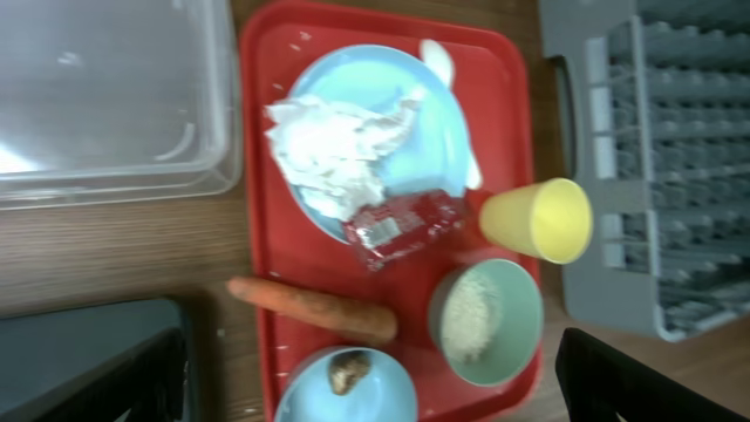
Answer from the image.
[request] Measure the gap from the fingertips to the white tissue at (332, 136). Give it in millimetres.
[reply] 229
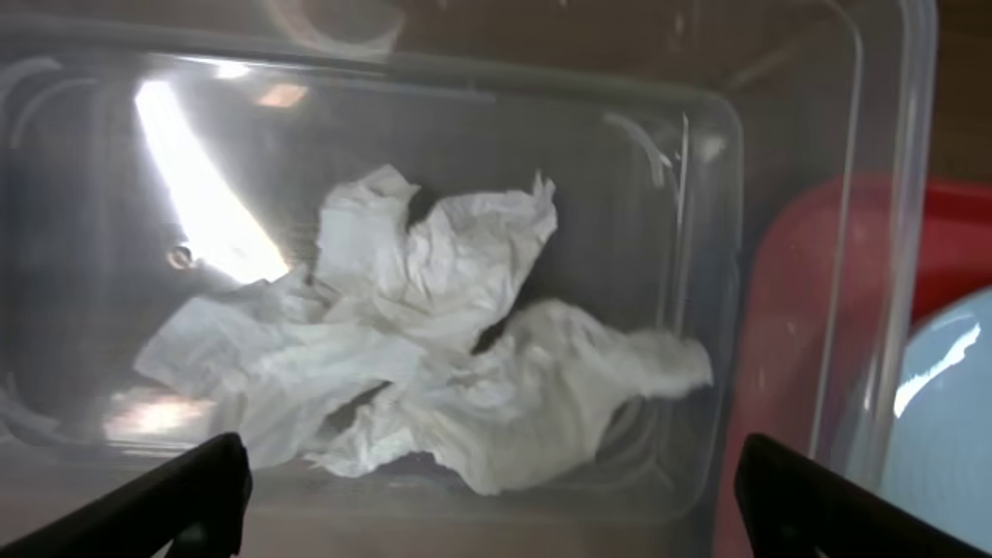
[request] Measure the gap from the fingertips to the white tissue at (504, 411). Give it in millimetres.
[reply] 96
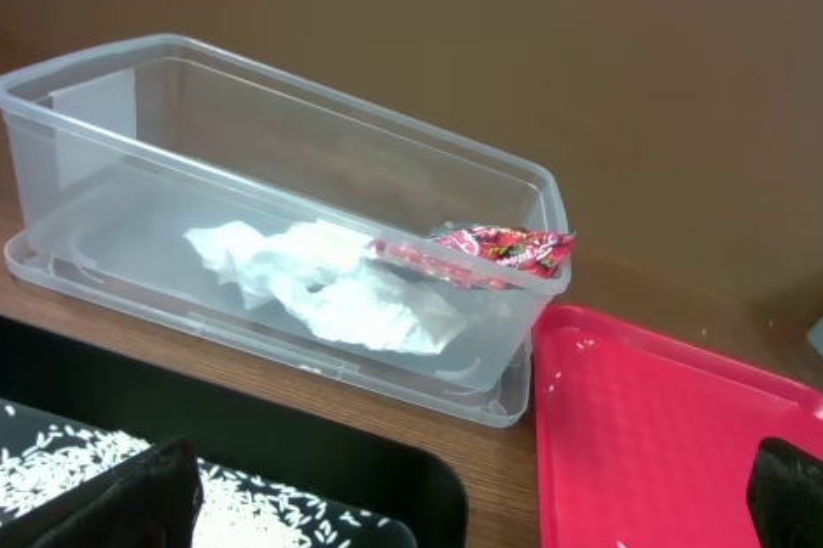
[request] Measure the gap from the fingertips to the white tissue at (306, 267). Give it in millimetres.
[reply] 242
